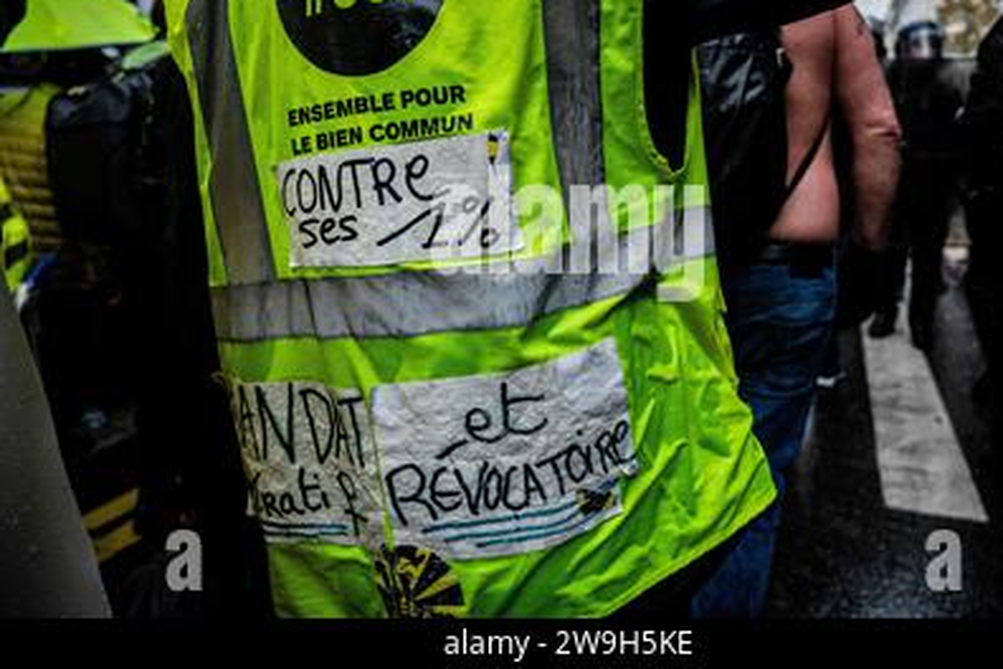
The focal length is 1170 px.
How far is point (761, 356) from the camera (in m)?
2.69
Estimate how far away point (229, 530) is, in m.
2.35
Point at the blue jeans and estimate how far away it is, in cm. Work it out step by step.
Location: (778, 409)
Opposite edges: (738, 617), (791, 267)
Apparent size = sqrt((791 - 738)^2 + (617 - 267)^2) = 354 px
Real size: about 81.8 cm
Depth = focal length * real size / apparent size = 1170 * 81.8 / 354 = 270.4 cm
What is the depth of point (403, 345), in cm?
174.8
